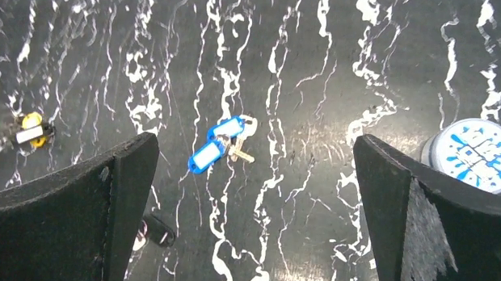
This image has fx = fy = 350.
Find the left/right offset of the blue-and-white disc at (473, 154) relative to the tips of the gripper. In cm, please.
Probably 17.4 cm right.
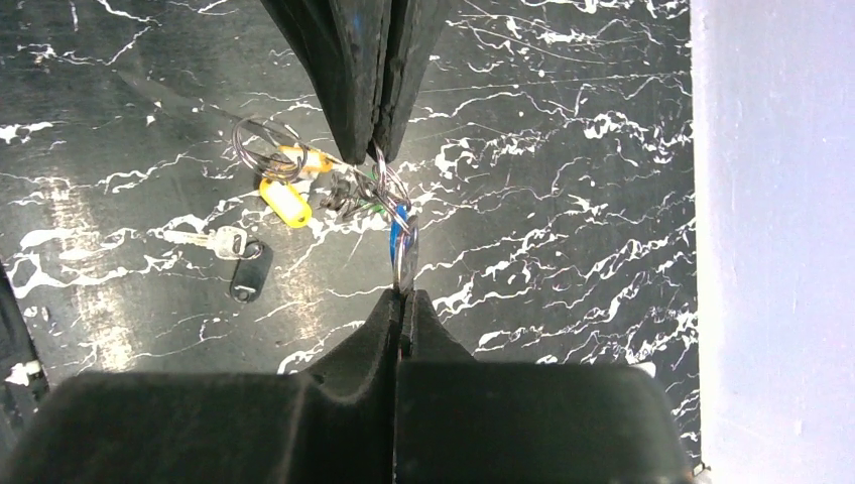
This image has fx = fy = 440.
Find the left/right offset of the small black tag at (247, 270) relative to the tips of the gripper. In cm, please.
Probably 12.6 cm left.
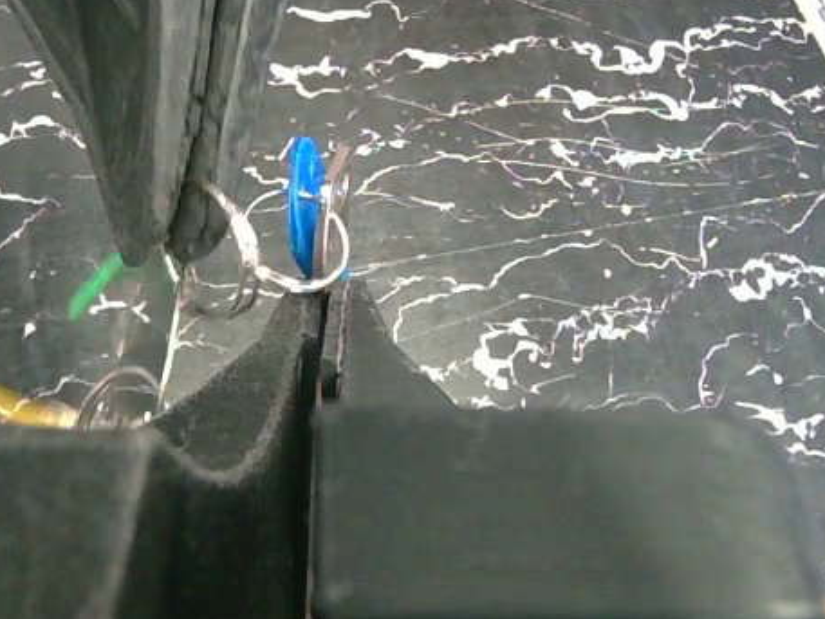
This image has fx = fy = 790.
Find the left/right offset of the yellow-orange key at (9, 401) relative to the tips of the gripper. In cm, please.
Probably 14.6 cm left.
